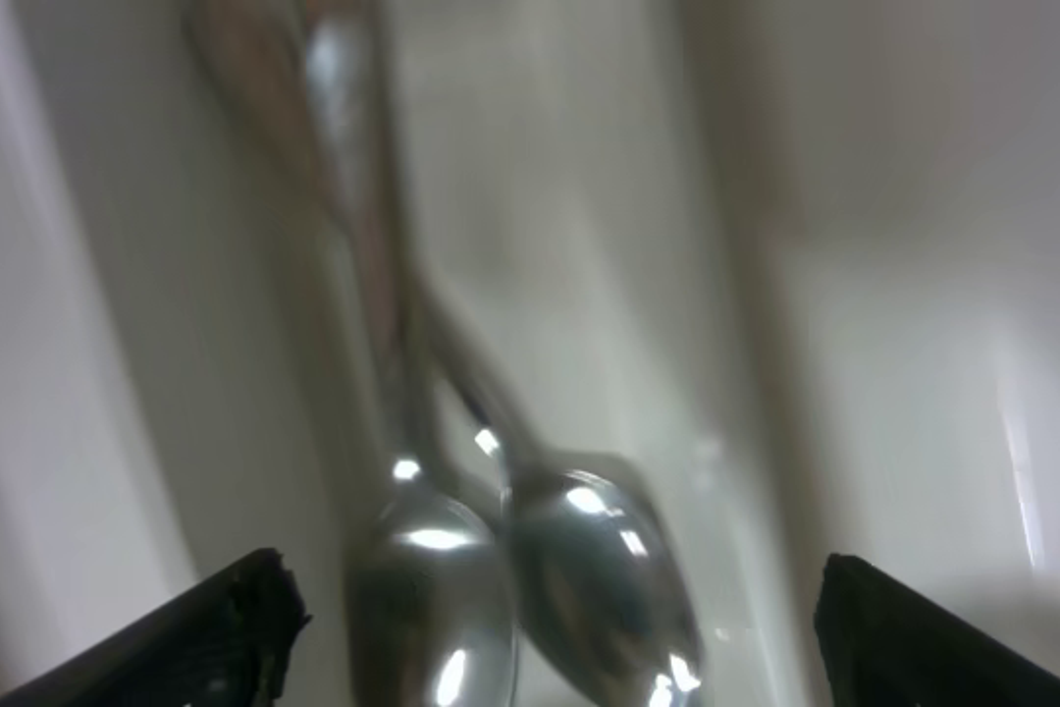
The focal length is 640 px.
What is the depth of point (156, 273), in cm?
14.7
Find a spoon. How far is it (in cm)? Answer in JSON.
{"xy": [603, 596], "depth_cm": 16.1}
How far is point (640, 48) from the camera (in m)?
0.154
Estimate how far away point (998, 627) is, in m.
0.175
